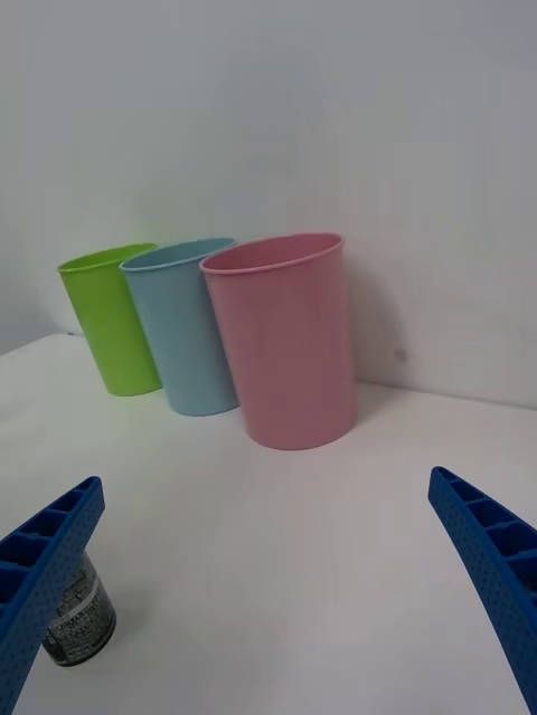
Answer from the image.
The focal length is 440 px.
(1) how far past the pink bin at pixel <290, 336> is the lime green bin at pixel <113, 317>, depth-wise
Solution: 21.6 centimetres
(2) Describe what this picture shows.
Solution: Three colored bins in green, light blue and pink stand in a row against a white wall on a white surface, with a small dark cylindrical object partly hidden behind a blue gripper finger.
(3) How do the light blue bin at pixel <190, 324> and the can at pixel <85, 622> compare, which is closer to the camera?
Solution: the can
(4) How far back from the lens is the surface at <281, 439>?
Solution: 51.9 centimetres
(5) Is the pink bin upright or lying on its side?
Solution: Standing upright
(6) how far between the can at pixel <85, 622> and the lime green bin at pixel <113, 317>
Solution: 45.2 centimetres
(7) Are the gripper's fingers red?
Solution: No, the gripper's fingers are blue.
